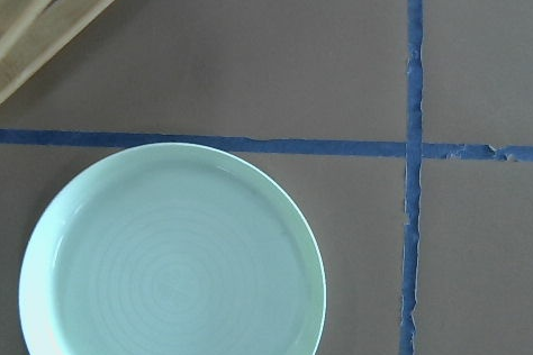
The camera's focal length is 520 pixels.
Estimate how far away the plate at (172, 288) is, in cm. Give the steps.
Physical size ≈ 19.0 cm
Edges: (19, 283), (324, 283)
Apparent size = 324 − 19 = 305 px
Distance from the camera = focal length × physical size / apparent size = 520 × 19.0 / 305 = 32.4 cm
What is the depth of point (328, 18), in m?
0.334
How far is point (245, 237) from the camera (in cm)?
32.8
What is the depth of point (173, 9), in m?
0.338
